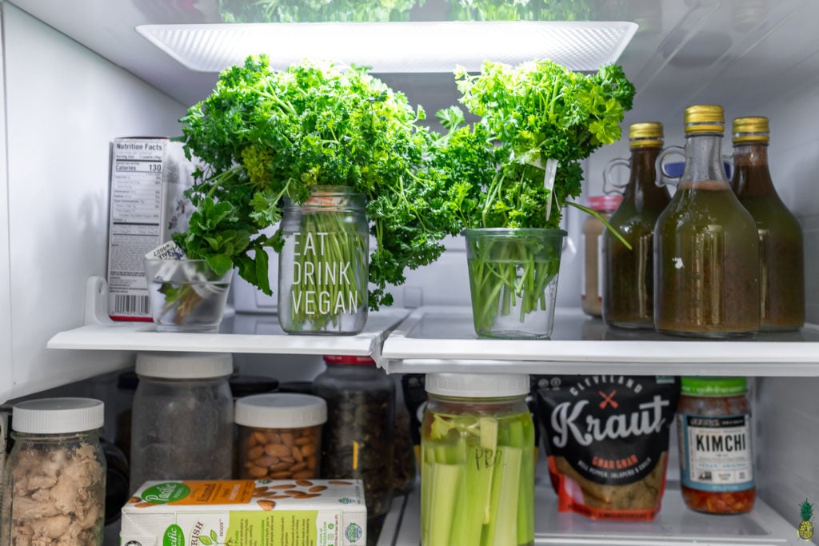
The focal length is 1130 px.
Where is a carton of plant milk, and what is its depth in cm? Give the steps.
Location: (142, 216)
Opposite edges: (121, 319), (157, 137)
Size in pixels = √((157 − 121)² + (319 − 137)²) = 186 px
True size ≈ 19.6 cm
Distance = focal length × true size ÷ size in pixels = 1130 × 19.6 ÷ 186 = 119.1 cm
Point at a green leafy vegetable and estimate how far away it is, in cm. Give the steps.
Location: (305, 154)
Opposite edges: (184, 141), (442, 191)
Size in pixels = √((442 − 184)² + (191 − 141)²) = 263 px
True size ≈ 25.5 cm
Distance = focal length × true size ÷ size in pixels = 1130 × 25.5 ÷ 263 = 109.6 cm
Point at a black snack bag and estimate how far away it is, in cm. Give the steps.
Location: (609, 442)
Opposite edges: (601, 375), (618, 519)
Size in pixels = √((618 − 601)² + (519 − 375)²) = 145 px
True size ≈ 16.0 cm
Distance = focal length × true size ÷ size in pixels = 1130 × 16.0 ÷ 145 = 124.7 cm
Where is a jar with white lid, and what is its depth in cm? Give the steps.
Location: (182, 417)
Opposite edges: (174, 478), (189, 353)
Size in pixels = √((189 − 174)² + (478 − 353)²) = 126 px
True size ≈ 13.3 cm
Distance = focal length × true size ÷ size in pixels = 1130 × 13.3 ÷ 126 = 119.3 cm
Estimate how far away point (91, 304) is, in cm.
115.7
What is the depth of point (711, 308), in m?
1.088
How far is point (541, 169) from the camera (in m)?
1.084
